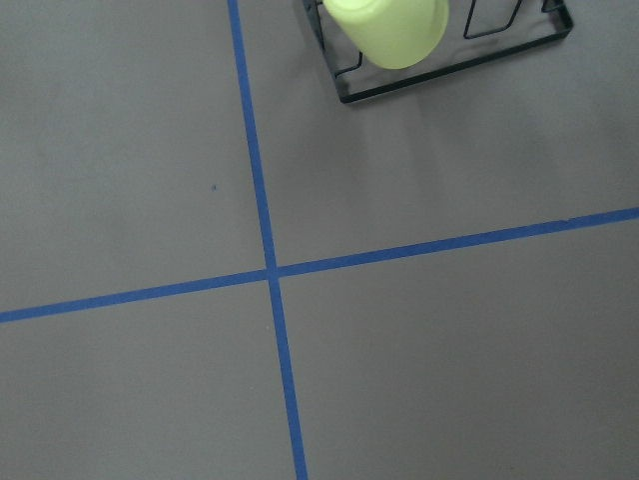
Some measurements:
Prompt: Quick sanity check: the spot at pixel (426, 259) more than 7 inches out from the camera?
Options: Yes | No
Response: Yes

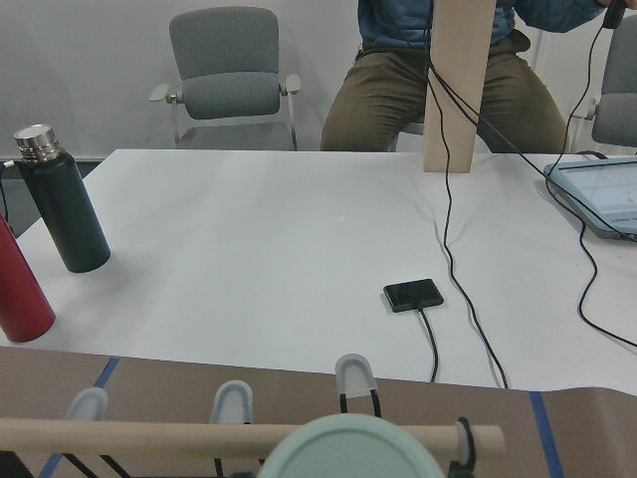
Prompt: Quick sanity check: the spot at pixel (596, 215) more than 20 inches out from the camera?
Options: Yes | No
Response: Yes

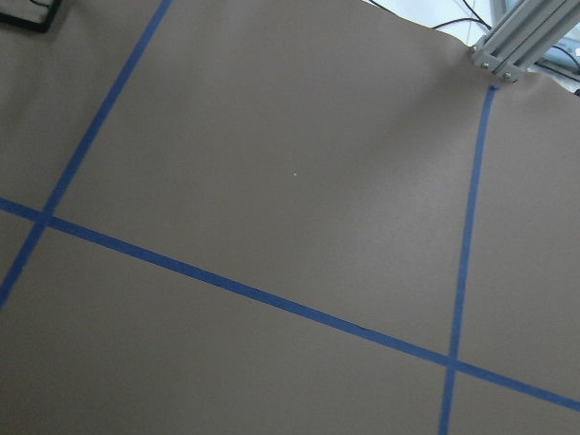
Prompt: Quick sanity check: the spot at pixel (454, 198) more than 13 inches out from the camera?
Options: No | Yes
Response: Yes

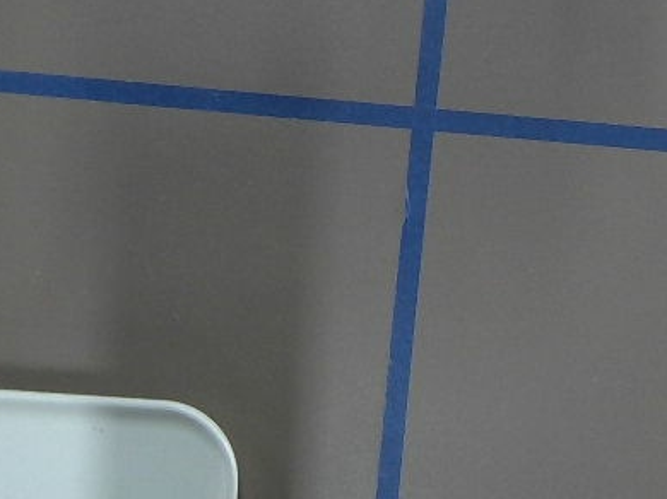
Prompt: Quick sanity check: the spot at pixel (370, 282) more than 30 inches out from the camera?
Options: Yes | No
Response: No

